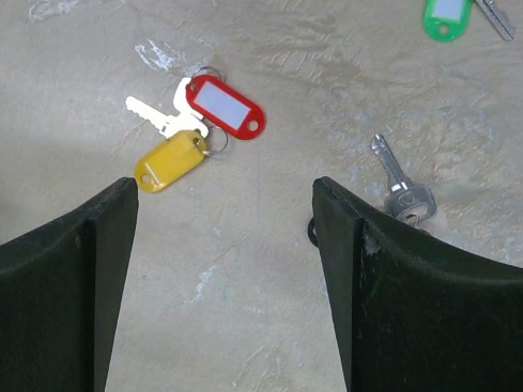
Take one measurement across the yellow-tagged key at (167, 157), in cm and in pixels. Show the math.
Physical size: about 2.2 cm
Opposite edges: (159, 146), (181, 176)
Size in the image = sqrt((181 - 159)^2 + (176 - 146)^2) = 37 px
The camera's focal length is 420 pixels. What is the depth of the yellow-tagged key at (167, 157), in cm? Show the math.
Distance = focal length * physical size / size in the image = 420 * 2.2 / 37 = 25.0 cm
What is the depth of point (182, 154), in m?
0.240
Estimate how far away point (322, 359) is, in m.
0.235
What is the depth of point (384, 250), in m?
0.084
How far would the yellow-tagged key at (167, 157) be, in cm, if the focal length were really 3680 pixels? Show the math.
Distance = focal length * physical size / size in the image = 3680 * 2.2 / 37 = 218.8 cm
